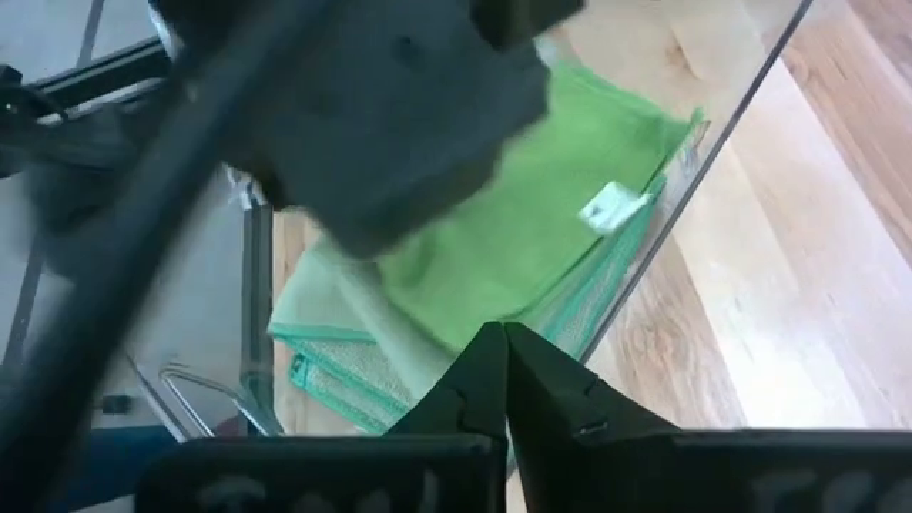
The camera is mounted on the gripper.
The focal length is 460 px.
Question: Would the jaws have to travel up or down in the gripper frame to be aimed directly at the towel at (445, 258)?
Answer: down

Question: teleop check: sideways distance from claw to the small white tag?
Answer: right: 7.0 centimetres

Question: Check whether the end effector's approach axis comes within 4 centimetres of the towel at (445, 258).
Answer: yes

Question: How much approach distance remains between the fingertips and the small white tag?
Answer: ~13.2 centimetres

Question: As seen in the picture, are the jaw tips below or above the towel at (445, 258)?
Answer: below

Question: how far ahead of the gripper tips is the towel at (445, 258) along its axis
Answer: ~11.3 centimetres

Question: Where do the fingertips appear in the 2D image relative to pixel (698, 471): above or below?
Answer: above

